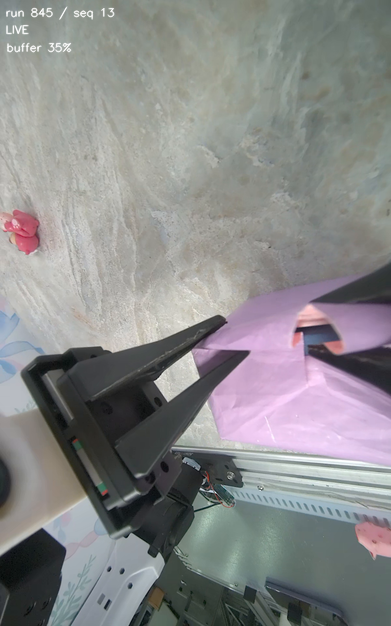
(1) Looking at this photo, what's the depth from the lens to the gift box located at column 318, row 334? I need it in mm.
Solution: 86 mm
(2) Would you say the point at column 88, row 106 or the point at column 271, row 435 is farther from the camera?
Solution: The point at column 88, row 106
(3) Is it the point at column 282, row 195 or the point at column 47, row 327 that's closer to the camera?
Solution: The point at column 282, row 195
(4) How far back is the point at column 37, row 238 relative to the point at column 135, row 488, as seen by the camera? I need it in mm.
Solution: 247 mm
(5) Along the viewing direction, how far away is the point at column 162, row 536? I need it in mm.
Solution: 319 mm
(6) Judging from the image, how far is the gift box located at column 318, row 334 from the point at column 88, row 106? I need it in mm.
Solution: 317 mm
